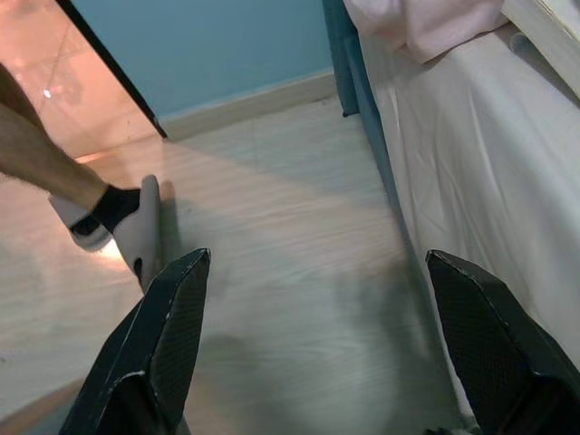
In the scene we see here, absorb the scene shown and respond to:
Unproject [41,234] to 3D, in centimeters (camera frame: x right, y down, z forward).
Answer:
(-60.1, 5.3, 88.2)

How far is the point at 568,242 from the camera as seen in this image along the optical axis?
14.9cm

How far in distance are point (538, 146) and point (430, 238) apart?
0.151 metres

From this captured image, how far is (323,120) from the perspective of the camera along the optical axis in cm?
84.9

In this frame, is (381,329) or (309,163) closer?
(381,329)

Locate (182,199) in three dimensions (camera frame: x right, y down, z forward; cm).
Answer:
(-24.1, -2.8, 82.5)

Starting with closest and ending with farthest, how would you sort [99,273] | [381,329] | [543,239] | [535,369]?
[535,369] → [543,239] → [381,329] → [99,273]

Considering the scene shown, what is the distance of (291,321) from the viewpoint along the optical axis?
0.623m

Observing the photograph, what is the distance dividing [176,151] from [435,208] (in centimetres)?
74.8

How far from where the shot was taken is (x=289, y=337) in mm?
610

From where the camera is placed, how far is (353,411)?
1.758ft

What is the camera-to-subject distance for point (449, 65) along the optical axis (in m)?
0.235

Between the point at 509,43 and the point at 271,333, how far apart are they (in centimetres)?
53.5

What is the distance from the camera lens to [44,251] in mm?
851

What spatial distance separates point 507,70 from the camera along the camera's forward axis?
20.0 centimetres

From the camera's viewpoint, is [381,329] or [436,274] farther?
[381,329]

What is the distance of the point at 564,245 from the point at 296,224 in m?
0.579

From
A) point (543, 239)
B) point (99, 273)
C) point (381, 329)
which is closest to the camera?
point (543, 239)

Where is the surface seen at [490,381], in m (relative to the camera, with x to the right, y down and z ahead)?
(0.042, 0.035, 0.076)

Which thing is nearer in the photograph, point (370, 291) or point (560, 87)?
point (560, 87)

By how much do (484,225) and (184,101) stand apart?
0.768 m

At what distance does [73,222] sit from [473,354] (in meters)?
0.897

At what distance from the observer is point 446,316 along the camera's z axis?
0.325 ft
